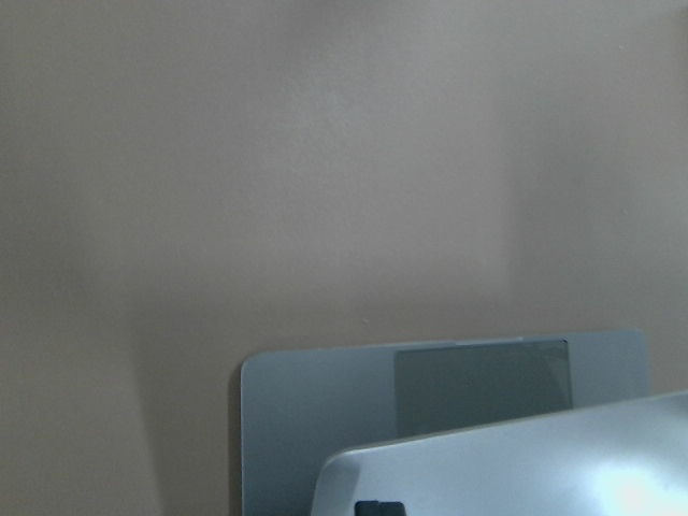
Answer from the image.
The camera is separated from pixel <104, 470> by 20 centimetres.
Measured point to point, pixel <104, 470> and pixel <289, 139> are 17 centimetres apart.
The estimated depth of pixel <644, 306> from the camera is 35 centimetres.
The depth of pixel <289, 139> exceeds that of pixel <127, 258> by 4 centimetres.
